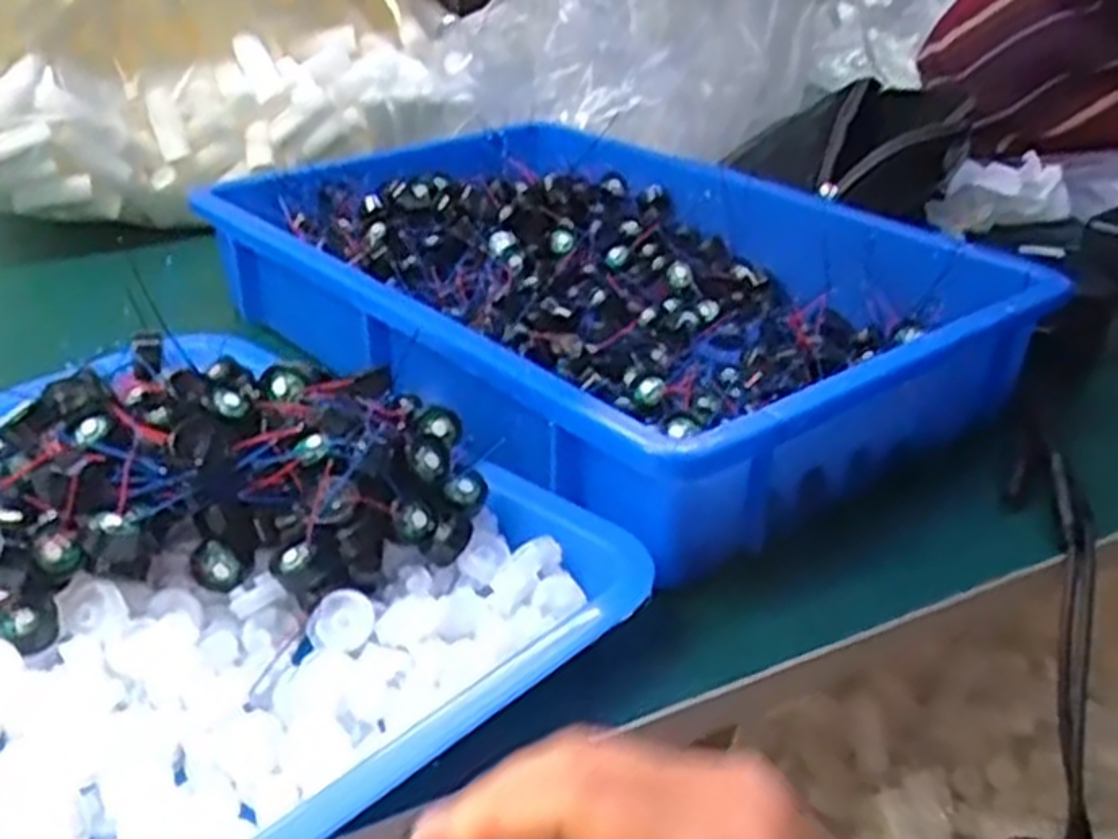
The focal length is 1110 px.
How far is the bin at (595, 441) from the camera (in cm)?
60.6
